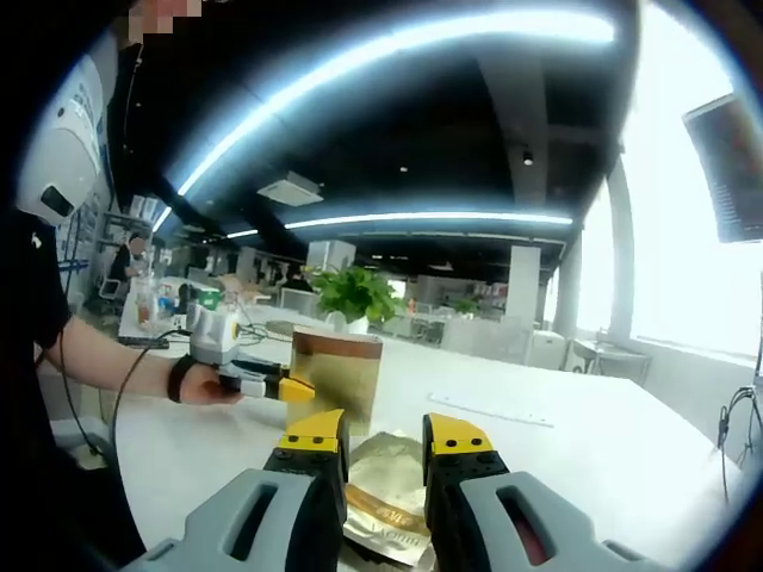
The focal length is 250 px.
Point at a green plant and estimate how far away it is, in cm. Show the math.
Location: (355, 292)
Endpoints: (321, 295), (391, 293)
Apparent size = √((391 − 321)² + (295 − 293)²) = 70 px
True size ≈ 26.9 cm
Distance from the camera = focal length × true size ÷ apparent size = 250 × 26.9 ÷ 70 = 96.1 cm
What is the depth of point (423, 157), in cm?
282.5
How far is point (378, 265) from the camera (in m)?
5.771
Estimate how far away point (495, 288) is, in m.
5.333
